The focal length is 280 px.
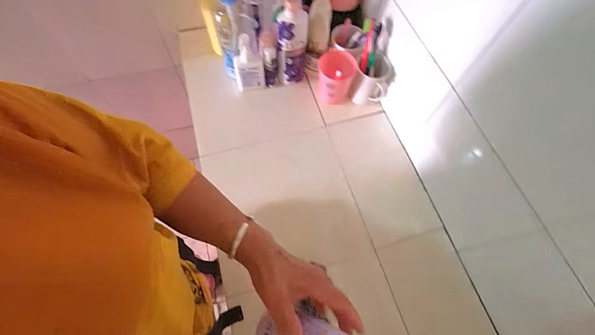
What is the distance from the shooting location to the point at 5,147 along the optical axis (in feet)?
0.676

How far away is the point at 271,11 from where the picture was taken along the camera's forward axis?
600mm

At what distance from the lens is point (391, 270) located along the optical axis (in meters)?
0.529

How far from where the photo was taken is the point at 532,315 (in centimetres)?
44.6

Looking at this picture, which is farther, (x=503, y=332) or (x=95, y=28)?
(x=95, y=28)

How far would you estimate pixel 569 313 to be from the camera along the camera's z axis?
41.4cm

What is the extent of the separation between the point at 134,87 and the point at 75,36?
15.5 centimetres

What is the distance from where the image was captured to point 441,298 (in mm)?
493

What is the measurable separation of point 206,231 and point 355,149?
430 millimetres

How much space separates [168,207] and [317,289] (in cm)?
18.9

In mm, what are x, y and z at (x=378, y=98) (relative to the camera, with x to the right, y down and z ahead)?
(187, -160, 649)

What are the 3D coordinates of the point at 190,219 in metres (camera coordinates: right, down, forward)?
(-0.123, 0.060, 0.322)

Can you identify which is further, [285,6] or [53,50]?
[53,50]

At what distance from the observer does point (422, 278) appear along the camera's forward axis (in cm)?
50.7

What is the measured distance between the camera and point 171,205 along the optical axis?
1.037 ft

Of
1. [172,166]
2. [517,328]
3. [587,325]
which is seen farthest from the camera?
[517,328]

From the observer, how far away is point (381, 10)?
1.934 feet

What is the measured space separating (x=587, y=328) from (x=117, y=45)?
98.3 centimetres

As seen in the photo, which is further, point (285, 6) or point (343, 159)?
point (343, 159)

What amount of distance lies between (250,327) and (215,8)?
0.603 metres

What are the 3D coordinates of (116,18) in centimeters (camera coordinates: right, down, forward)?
(-37.7, -31.0, 58.4)

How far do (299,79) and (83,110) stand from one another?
1.709 feet

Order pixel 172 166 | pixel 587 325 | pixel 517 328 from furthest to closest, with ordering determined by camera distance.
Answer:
pixel 517 328, pixel 587 325, pixel 172 166
